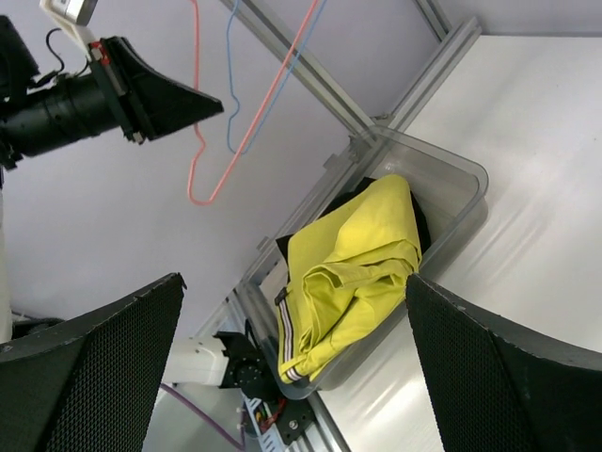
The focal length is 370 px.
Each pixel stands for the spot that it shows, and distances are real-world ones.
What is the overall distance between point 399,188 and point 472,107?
0.239 m

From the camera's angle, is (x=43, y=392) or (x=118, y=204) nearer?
(x=43, y=392)

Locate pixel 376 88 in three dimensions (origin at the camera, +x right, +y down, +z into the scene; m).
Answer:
(0.168, -0.312, 0.813)

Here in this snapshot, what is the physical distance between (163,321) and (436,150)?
51.2 cm

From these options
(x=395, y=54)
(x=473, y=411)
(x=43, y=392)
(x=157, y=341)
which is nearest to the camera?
(x=43, y=392)

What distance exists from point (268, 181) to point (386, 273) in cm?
42.9

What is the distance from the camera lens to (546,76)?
1.906ft

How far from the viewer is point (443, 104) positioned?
714 mm

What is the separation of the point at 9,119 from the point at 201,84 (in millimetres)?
358

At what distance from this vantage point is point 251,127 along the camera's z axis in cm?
70.4

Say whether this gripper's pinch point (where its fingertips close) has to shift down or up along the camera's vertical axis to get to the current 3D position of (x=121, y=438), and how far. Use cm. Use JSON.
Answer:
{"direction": "down", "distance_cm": 3.7}

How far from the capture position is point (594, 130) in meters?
0.491

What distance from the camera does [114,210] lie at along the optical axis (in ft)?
2.292

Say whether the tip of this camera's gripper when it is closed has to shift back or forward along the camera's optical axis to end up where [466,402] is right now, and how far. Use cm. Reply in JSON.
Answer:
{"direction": "back", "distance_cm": 5.1}

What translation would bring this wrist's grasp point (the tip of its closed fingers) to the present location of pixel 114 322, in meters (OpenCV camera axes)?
(-0.045, 0.004, -0.053)

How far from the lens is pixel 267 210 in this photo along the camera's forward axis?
817 mm

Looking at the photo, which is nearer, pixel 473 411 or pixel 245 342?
pixel 473 411

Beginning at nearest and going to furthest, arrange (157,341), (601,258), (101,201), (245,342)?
(157,341), (601,258), (245,342), (101,201)

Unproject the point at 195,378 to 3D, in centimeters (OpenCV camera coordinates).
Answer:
(-15.7, 22.1, 54.5)

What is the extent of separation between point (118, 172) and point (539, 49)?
76.6cm

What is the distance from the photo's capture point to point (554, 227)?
1.539 feet

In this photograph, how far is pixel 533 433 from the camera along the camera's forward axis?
70mm

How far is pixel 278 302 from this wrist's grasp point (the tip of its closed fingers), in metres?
0.531

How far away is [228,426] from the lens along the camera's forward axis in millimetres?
698

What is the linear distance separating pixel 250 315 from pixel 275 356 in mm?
158

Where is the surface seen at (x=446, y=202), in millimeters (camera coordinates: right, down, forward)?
(233, -42, 590)

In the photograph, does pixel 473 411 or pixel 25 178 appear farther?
pixel 25 178
